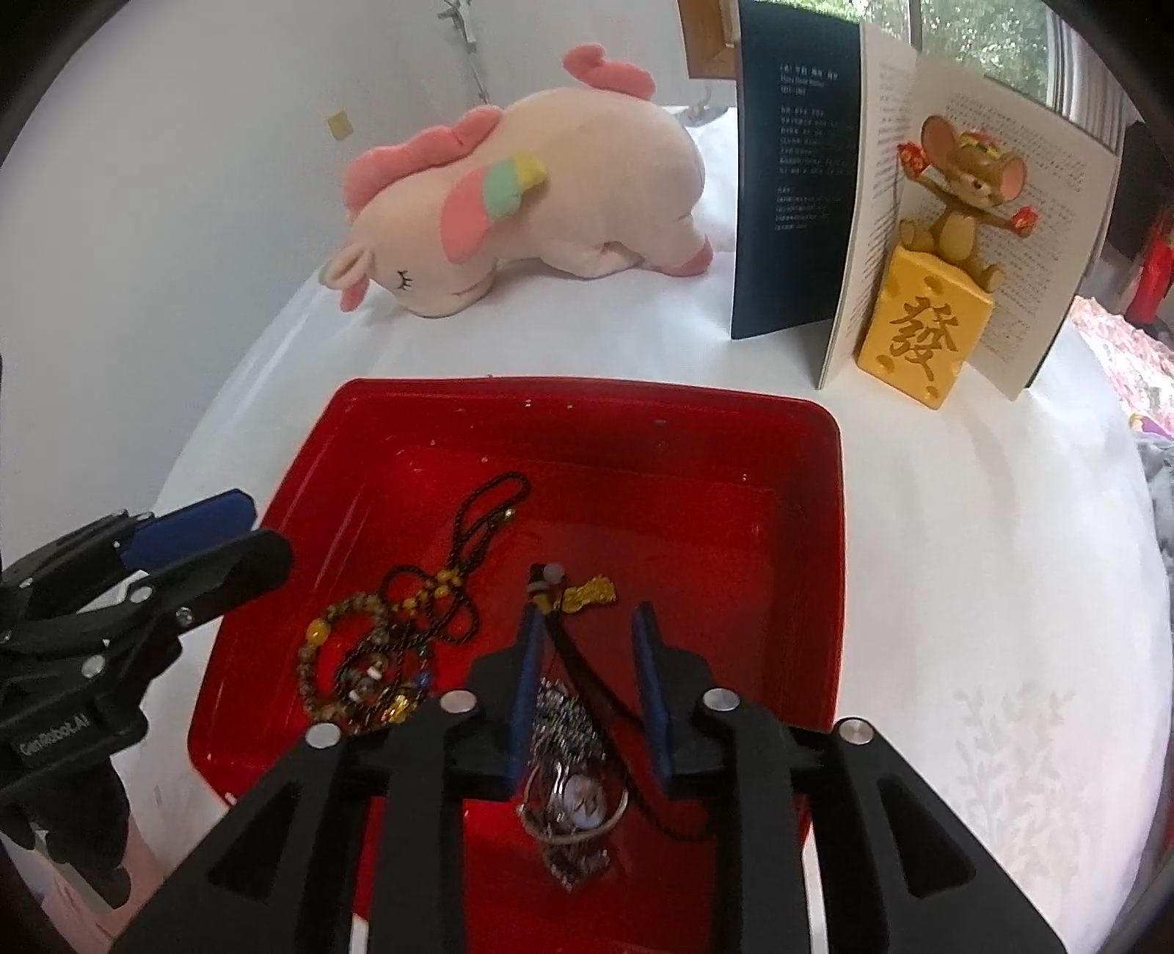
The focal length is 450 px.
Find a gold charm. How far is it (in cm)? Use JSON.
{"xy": [596, 591], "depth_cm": 20.1}
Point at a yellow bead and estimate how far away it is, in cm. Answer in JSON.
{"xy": [320, 630], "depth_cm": 21.3}
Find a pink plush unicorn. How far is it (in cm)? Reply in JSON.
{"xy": [588, 183], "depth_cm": 24.4}
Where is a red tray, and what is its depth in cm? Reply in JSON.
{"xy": [706, 501], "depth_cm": 21.5}
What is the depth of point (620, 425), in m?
0.199
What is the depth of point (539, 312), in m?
0.319
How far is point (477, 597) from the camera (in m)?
0.215
